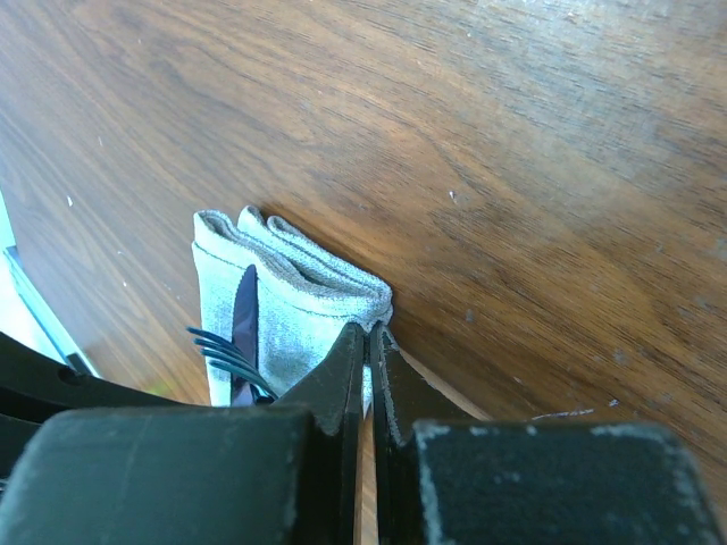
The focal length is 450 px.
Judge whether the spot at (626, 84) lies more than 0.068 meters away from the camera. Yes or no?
Yes.
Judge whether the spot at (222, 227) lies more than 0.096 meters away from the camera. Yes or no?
Yes.
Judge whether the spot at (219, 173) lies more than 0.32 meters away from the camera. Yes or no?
No.
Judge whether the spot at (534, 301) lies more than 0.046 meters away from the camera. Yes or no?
Yes.
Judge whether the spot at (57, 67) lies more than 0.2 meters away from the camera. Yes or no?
Yes.
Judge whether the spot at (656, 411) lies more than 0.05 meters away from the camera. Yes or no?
Yes.
